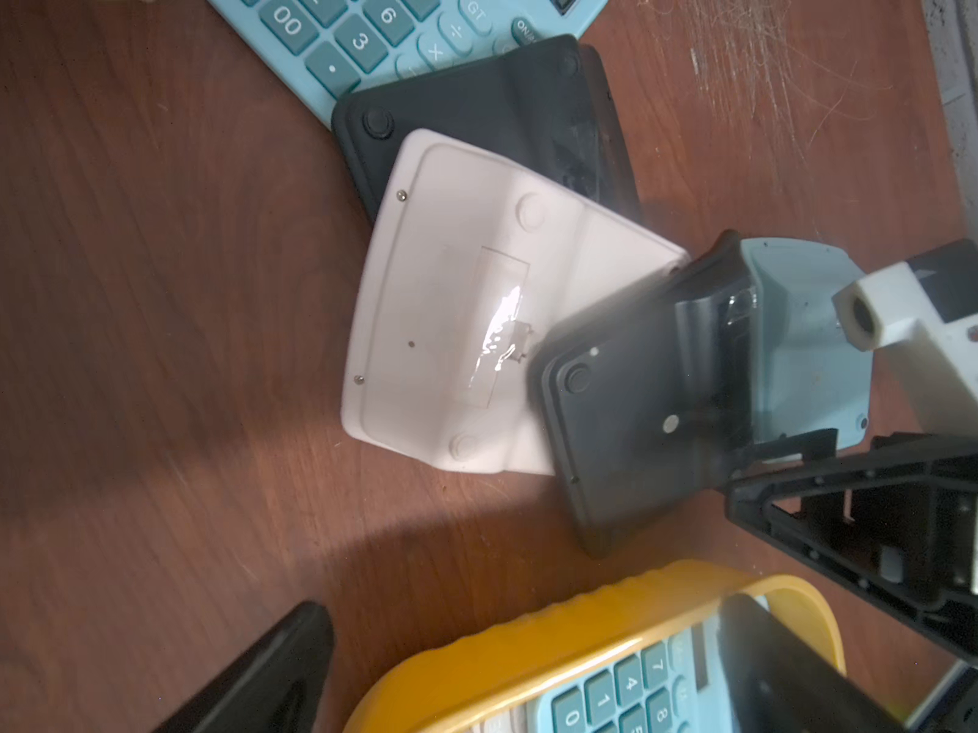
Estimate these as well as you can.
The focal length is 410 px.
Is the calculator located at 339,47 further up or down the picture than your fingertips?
Up.
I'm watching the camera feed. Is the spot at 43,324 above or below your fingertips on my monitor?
Above.
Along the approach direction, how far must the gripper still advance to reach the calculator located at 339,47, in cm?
Approximately 14.8 cm.
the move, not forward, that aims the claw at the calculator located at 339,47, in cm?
Left 7.8 cm, then up 12.6 cm.
